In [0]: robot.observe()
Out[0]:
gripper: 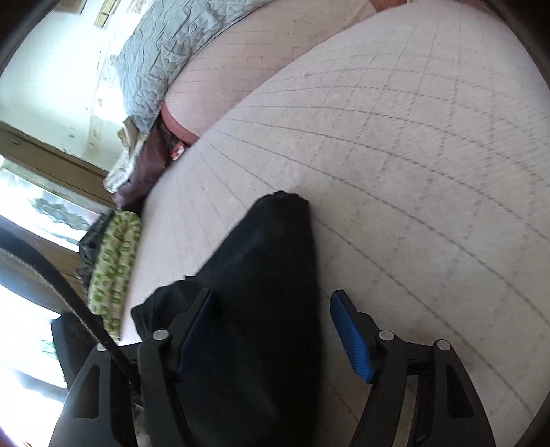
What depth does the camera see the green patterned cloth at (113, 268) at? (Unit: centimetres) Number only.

58.0

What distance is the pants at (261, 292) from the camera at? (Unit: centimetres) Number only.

11.8

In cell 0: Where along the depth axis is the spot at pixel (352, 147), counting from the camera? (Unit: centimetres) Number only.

14.6

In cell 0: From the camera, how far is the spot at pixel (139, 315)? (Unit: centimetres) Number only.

16.7

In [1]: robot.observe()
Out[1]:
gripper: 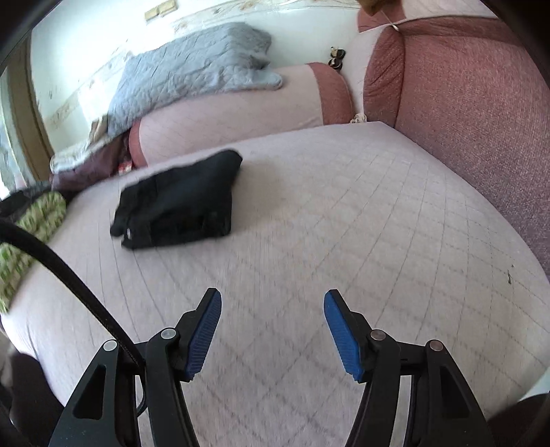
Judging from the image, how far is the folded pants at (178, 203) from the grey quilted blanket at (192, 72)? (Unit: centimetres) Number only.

51.9

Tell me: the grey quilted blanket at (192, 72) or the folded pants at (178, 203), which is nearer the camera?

folded pants

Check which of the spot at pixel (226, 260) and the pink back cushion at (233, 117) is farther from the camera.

pink back cushion at (233, 117)

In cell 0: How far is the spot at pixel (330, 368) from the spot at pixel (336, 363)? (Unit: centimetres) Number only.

0.4

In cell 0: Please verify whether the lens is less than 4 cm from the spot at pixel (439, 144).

no

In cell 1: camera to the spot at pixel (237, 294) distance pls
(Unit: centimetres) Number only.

19.3

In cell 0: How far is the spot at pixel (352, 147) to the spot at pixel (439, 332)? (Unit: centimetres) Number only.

13.9

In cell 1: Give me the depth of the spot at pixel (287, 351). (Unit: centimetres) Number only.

14.4

